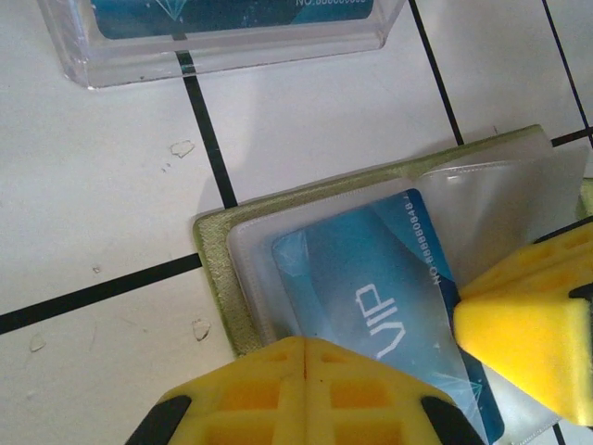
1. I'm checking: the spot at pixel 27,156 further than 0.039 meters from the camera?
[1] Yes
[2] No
1
